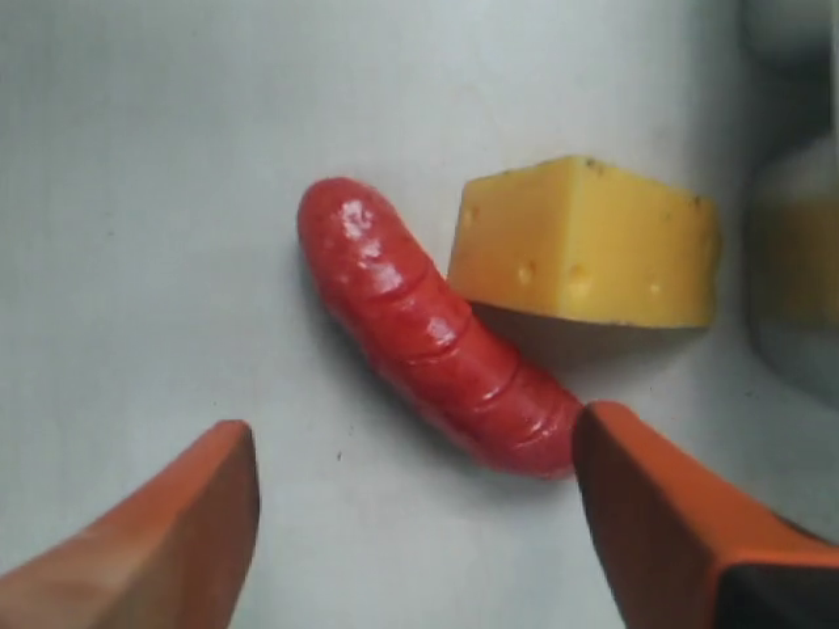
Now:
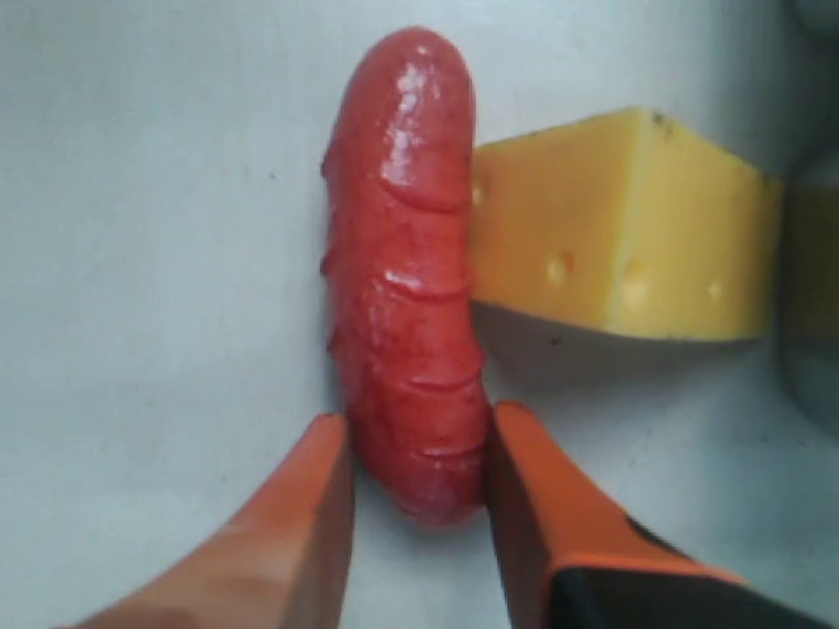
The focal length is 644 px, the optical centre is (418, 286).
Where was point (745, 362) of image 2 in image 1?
[713, 341]
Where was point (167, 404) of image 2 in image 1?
[253, 380]
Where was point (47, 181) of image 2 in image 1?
[162, 210]
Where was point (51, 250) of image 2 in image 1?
[165, 263]
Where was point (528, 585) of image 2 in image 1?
on the gripper
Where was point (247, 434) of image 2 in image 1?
[315, 403]
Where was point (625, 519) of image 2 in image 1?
on the gripper
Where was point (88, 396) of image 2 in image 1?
[193, 375]
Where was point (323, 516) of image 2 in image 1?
on the gripper
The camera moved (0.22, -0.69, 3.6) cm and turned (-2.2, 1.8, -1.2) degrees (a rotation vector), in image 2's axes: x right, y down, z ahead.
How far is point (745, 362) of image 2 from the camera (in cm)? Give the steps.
In image 1: (713, 341)
Lens distortion: small
Without the rotation = (713, 341) rotated by (2.2, -1.8, 1.2) degrees = (687, 321)
Parallax in x = 687 - 745 = -58 px
Pixels from centre = 687 - 418 = 269 px
Depth = (focal length × move right - pixels from centre × move ahead) / parallax = (644 × 0.22 - 269 × 3.6) / (-58) = (141.68 - 968.4) / (-58) = -826.72 / (-58) = 14.3 cm
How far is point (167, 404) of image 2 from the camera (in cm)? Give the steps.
In image 1: (253, 380)
Lens distortion: small
Without the rotation = (253, 380) rotated by (2.2, -1.8, 1.2) degrees = (230, 352)
Parallax in x = 230 - 167 = 63 px
Pixels from centre = 230 - 418 = -188 px
Depth = (focal length × move right - pixels from centre × move ahead) / parallax = (644 × 0.22 - (-188) × 3.6) / 63 = (141.68 - (-676.8)) / 63 = 818.48 / 63 = 13.0 cm
